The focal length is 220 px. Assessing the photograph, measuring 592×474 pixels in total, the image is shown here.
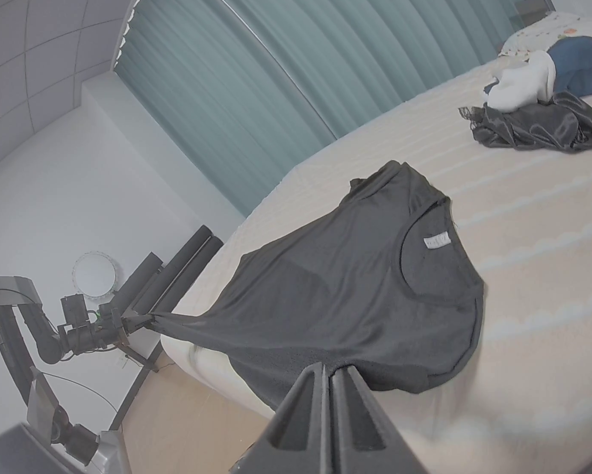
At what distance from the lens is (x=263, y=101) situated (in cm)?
177.4

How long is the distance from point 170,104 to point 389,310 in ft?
9.334

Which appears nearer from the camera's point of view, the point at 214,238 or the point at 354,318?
the point at 354,318

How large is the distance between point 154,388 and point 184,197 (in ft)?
6.529

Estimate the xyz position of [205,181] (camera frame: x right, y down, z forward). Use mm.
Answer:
(-1112, -675, 2623)

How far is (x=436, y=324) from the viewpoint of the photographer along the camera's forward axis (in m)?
0.171

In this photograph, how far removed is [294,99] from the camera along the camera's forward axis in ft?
5.420

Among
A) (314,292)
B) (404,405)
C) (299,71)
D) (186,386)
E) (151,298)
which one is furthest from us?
(151,298)

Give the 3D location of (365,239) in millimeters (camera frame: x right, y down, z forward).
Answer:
(113, 4, 351)

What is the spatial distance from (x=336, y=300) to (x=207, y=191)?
105.57 inches

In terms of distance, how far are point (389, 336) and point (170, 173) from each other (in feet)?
9.267

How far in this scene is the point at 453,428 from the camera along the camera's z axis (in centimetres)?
10.2

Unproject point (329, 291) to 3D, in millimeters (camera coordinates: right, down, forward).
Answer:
(48, 79, 315)

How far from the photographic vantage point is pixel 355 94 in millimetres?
1429

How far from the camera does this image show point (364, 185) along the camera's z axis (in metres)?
0.495

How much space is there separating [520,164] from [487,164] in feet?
0.189

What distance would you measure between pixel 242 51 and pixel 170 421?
272.4cm

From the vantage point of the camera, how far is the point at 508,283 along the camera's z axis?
14.6 centimetres

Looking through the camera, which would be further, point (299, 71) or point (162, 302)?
point (162, 302)

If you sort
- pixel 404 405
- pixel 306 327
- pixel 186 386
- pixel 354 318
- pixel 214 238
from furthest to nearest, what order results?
pixel 214 238 > pixel 186 386 > pixel 306 327 > pixel 354 318 > pixel 404 405

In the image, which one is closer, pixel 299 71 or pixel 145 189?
pixel 299 71

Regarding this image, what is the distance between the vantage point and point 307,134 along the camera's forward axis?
1.822 m

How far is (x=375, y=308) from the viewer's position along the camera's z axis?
0.767 ft
